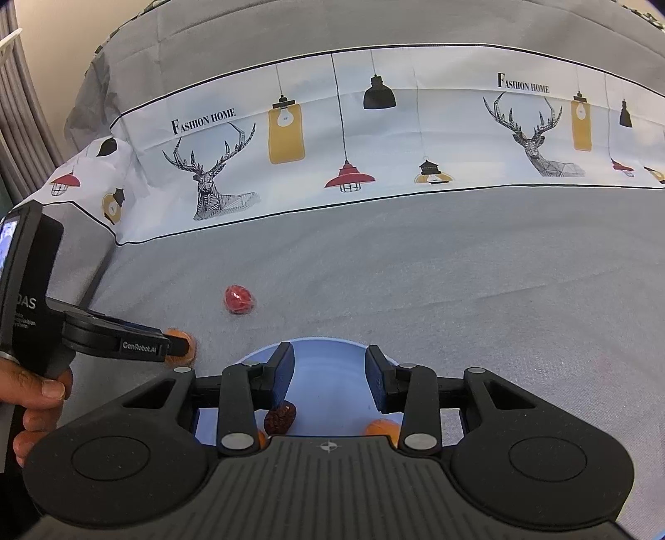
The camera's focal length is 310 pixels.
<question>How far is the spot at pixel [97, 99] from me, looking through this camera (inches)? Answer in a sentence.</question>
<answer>The distance from the camera to the spot at pixel [97, 99] comes out to 19.7 inches.</answer>
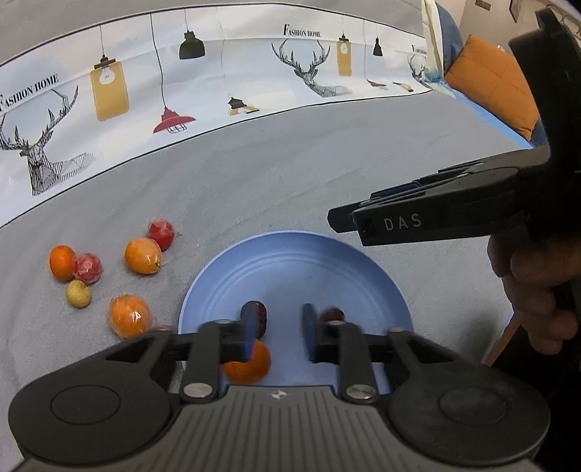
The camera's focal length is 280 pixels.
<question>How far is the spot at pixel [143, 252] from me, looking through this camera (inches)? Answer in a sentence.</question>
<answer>The distance from the camera to the spot at pixel [143, 252] comes out to 9.6 inches.</answer>
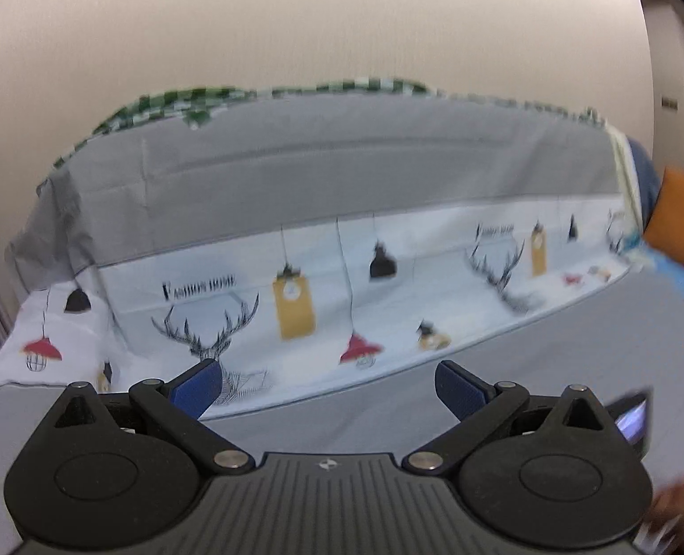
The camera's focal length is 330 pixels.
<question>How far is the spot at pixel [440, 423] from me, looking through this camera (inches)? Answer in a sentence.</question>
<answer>The distance from the camera to the spot at pixel [440, 423] comes out to 17.1 inches.</answer>
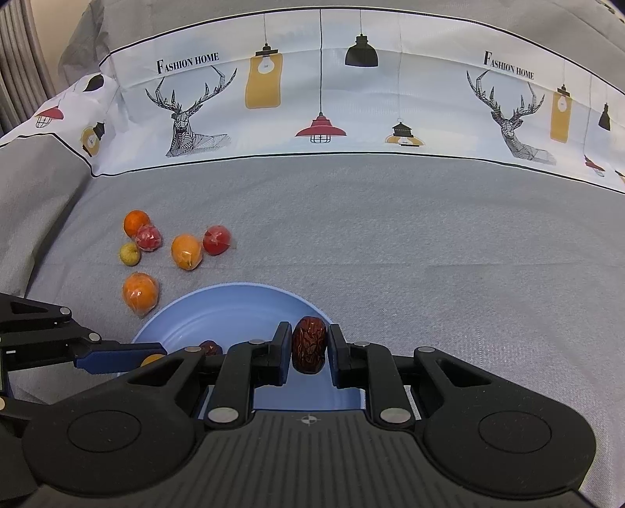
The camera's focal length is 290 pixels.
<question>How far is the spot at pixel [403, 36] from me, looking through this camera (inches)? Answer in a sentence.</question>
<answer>The distance from the camera to the spot at pixel [403, 36] comes out to 14.8 inches.</answer>
